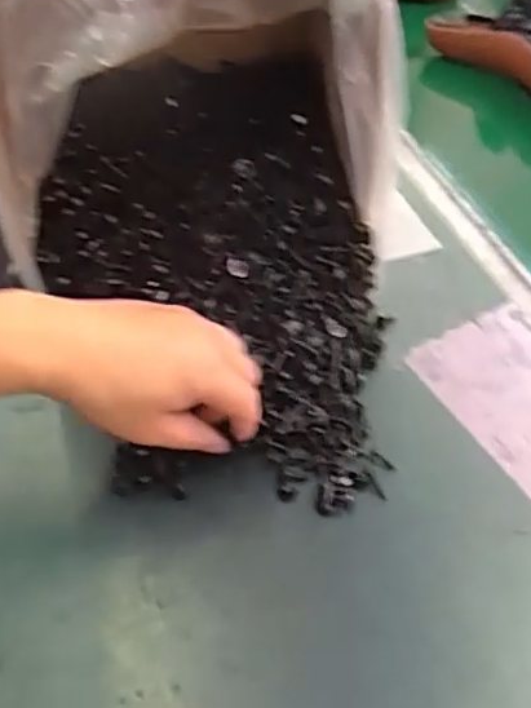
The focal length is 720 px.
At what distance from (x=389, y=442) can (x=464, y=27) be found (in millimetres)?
634

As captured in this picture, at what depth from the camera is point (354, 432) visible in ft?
1.69

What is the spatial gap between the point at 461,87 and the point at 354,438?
63.3 cm

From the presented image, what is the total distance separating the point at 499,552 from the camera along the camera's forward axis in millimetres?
451

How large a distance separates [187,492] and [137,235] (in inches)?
7.95

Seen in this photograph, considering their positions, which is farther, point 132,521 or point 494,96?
point 494,96

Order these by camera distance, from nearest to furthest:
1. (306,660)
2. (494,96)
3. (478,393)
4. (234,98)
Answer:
1. (306,660)
2. (478,393)
3. (234,98)
4. (494,96)

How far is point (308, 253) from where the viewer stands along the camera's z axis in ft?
1.86

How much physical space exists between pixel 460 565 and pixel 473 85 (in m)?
0.70

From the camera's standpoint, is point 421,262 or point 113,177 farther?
point 421,262

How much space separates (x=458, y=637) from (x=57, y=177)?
16.67 inches

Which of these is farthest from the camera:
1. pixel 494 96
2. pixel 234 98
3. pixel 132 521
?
pixel 494 96

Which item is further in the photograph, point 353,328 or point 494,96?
point 494,96

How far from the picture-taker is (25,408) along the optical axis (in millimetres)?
538

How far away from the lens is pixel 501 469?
49.5 centimetres

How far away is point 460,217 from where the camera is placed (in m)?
0.69

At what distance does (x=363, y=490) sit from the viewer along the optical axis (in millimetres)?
486

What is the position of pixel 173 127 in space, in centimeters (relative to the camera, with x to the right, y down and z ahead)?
(-7.2, -18.2, 59.6)

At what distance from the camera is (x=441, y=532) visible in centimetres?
46.1

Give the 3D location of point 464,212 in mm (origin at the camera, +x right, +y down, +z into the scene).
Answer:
(198, -141, 701)

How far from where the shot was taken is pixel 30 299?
0.43 m

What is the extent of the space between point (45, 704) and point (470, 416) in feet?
1.08

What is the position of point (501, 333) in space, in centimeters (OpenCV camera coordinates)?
(19.9, -1.7, 59.0)
